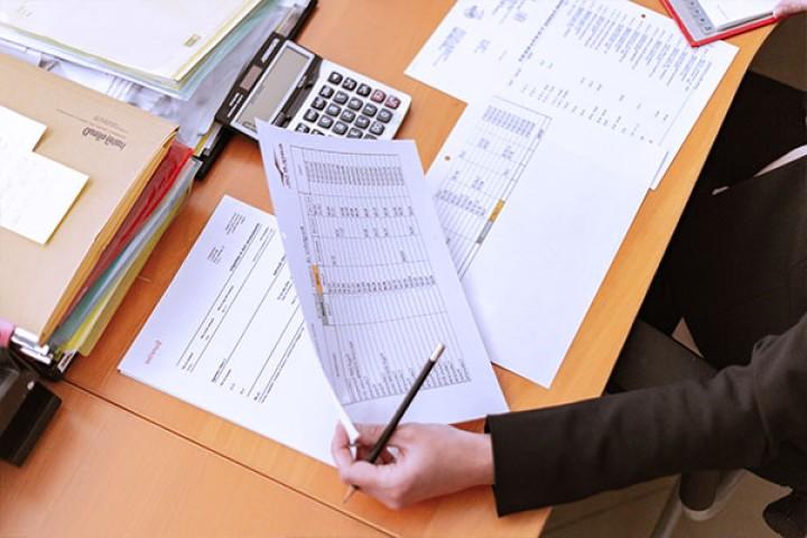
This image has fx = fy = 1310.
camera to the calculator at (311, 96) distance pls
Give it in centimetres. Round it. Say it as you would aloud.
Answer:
One hundred twenty-two centimetres.
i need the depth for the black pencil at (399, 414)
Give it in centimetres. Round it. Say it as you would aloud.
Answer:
One hundred four centimetres.
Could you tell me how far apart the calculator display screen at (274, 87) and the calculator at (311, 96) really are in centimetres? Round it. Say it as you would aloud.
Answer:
Four centimetres.
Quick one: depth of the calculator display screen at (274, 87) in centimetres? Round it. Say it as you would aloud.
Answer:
One hundred twenty-one centimetres.
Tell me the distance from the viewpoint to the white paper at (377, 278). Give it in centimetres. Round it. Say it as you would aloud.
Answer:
One hundred twelve centimetres.
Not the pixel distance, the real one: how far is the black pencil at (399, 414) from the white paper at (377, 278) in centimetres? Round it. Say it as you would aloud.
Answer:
Thirteen centimetres.
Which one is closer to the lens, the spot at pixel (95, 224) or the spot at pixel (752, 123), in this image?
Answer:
The spot at pixel (95, 224).
